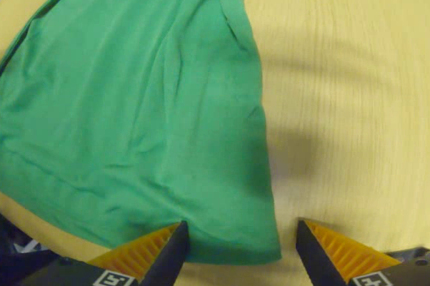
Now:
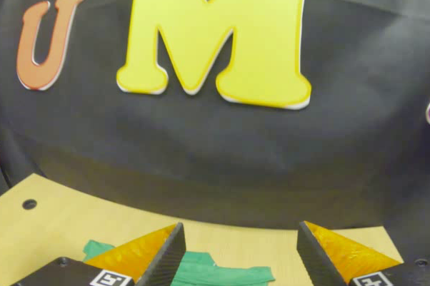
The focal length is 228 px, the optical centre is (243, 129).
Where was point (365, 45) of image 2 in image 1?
hidden
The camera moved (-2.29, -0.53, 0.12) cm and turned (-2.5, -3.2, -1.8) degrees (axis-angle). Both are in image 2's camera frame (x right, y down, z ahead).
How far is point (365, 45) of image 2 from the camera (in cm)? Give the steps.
Same point in image 1: hidden, so can't triangulate
Estimated depth ≈ 34.4 cm
